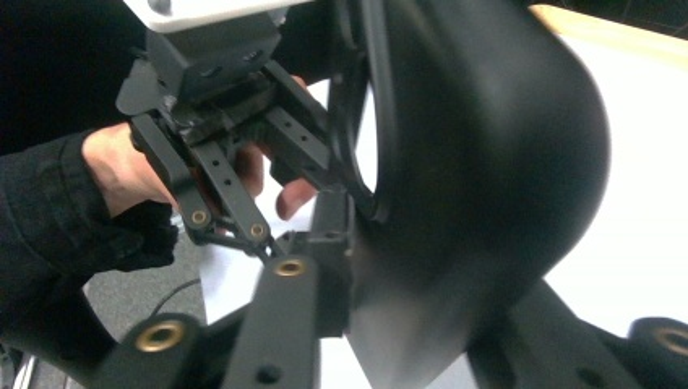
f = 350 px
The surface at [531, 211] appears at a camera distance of 4.3 cm.
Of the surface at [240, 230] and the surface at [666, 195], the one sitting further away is the surface at [666, 195].
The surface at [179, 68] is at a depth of 13.7 cm.
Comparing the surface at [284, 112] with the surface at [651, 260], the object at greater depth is the surface at [651, 260].
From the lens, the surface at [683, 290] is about 21.4 cm away.
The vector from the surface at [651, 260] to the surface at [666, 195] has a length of 6.4 cm.
